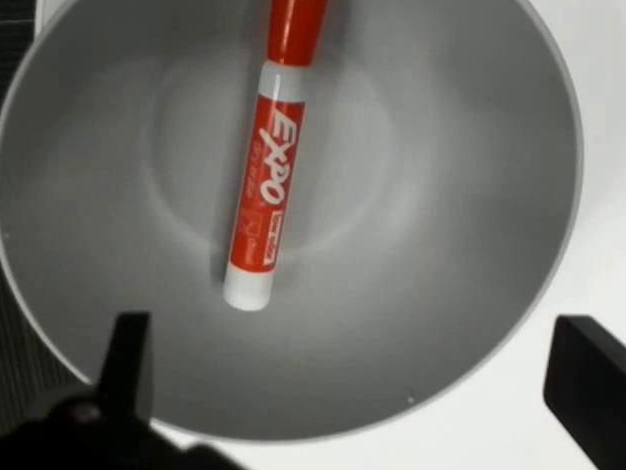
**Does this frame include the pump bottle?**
no

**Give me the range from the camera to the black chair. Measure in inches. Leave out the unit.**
no black chair in view

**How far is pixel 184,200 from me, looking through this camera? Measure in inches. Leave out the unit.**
10.8

